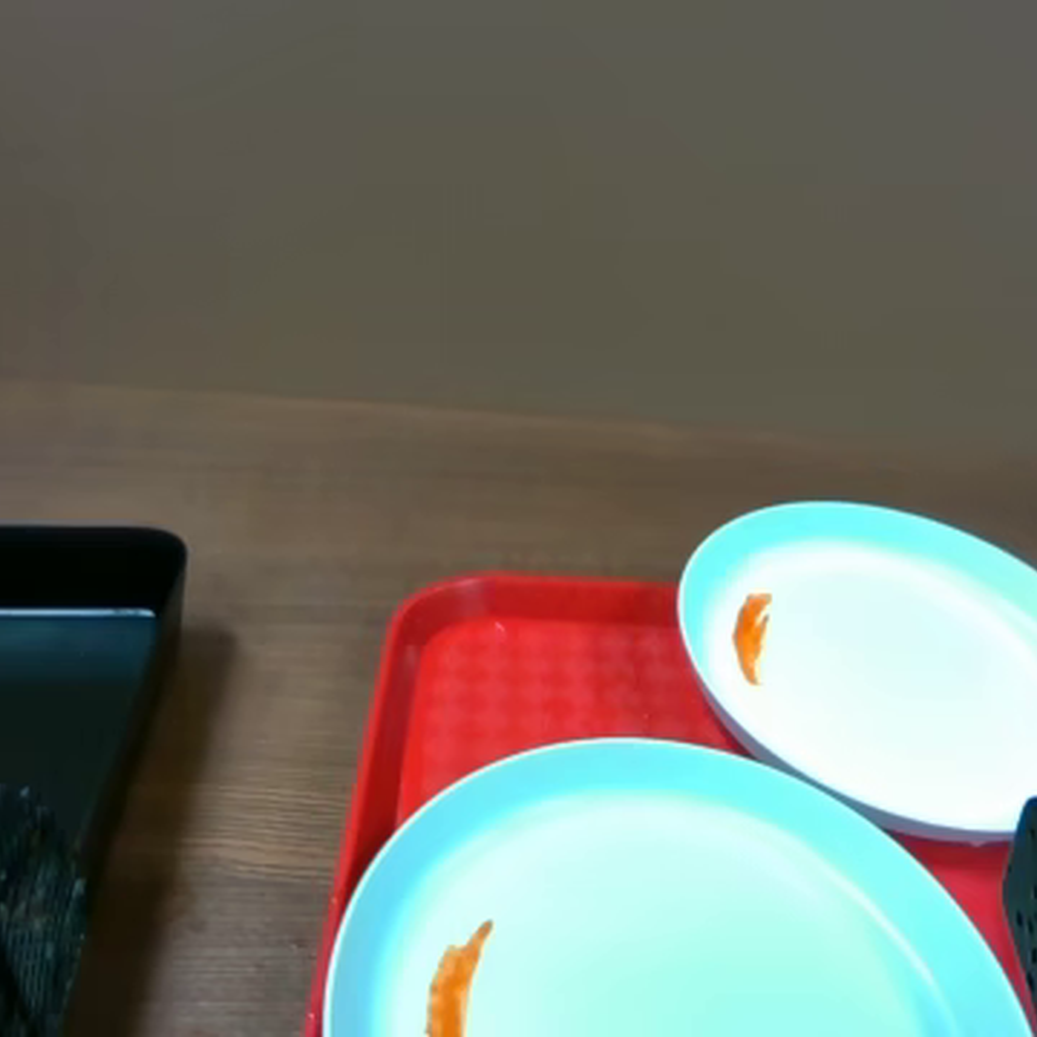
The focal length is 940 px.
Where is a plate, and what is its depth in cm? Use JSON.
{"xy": [704, 908], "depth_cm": 29.1}
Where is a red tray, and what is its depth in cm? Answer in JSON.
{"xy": [531, 661], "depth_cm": 39.1}
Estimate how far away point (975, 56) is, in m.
0.512
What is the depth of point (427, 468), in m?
0.542
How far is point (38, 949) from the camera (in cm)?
8.8
